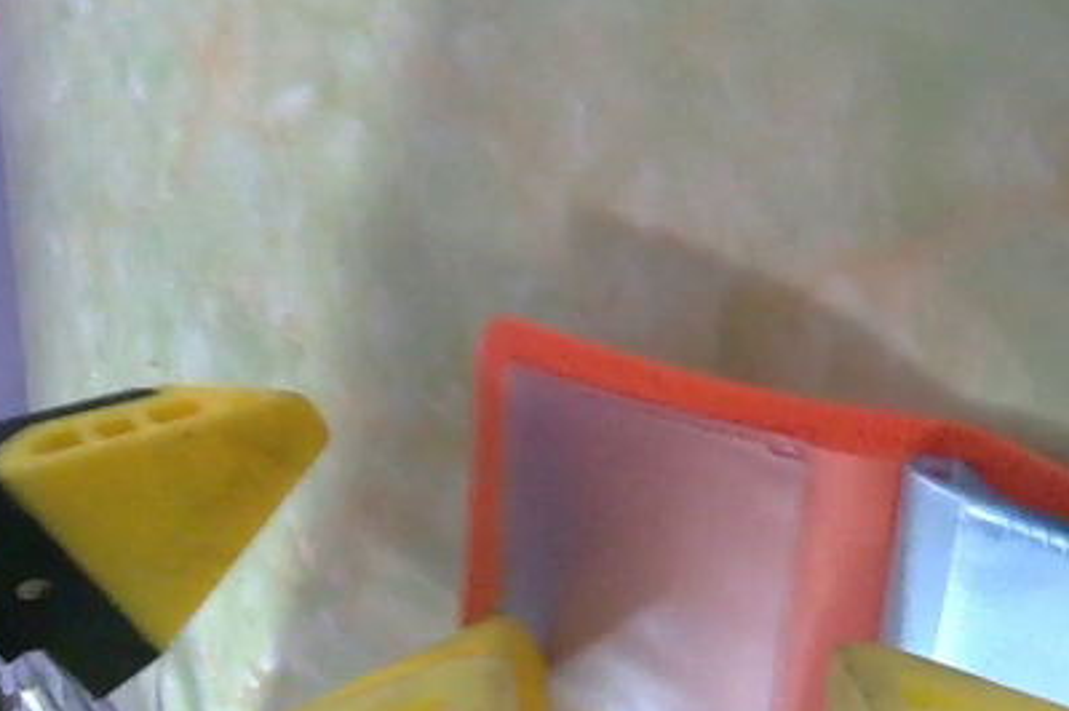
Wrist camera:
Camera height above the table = 4.6 in
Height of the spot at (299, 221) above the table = 0.0 in
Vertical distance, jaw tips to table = 2.2 in
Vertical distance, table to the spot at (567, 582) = 0.6 in
